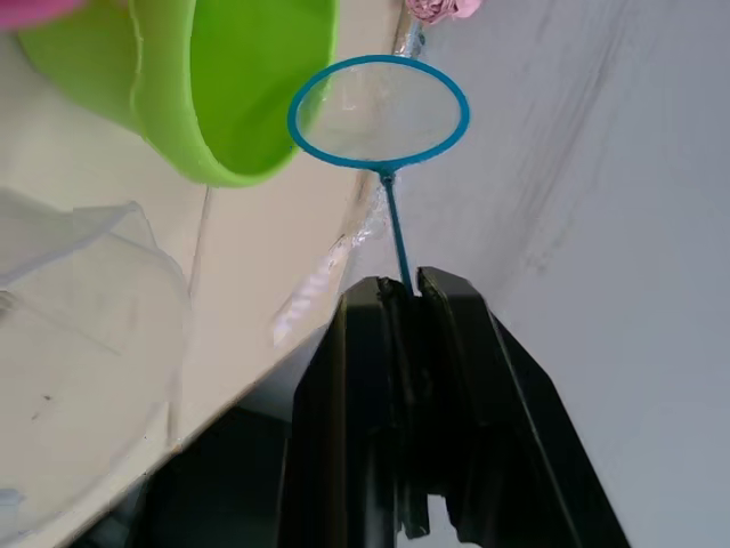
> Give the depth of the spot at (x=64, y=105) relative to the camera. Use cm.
around 20.9 centimetres
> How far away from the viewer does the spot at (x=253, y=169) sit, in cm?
around 20.4 centimetres
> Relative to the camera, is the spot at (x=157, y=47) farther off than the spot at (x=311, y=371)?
yes
